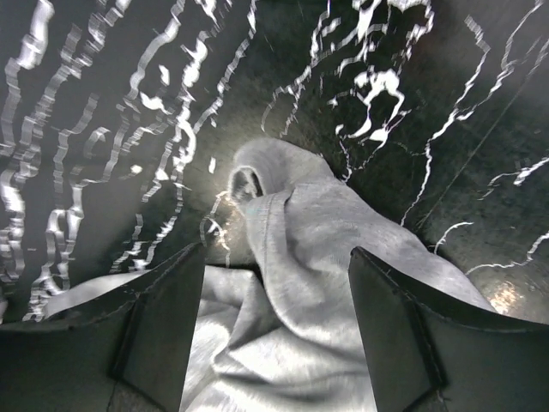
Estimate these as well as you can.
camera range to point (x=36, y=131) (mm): 256
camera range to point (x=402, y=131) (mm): 193
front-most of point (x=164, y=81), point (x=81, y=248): point (x=164, y=81)
